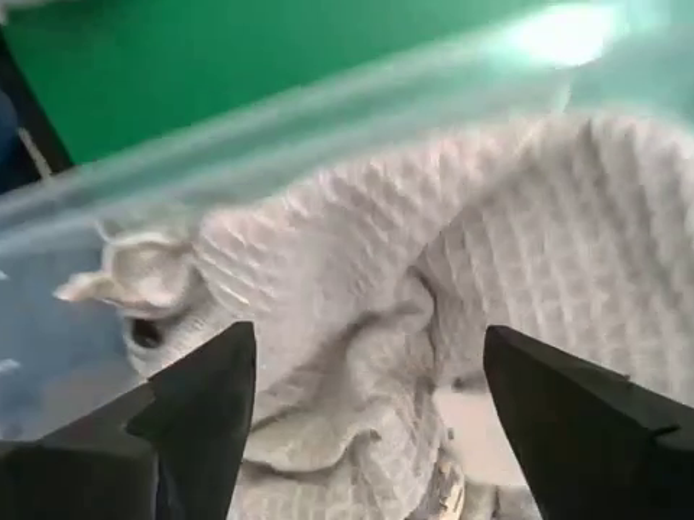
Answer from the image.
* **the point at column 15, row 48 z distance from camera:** 0.298 m.
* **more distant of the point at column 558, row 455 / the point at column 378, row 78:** The point at column 378, row 78.
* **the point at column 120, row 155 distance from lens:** 0.292 m.
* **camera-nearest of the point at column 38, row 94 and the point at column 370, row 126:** The point at column 370, row 126.
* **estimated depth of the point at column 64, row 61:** 0.291 m.
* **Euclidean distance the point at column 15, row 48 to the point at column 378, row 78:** 0.248 m.
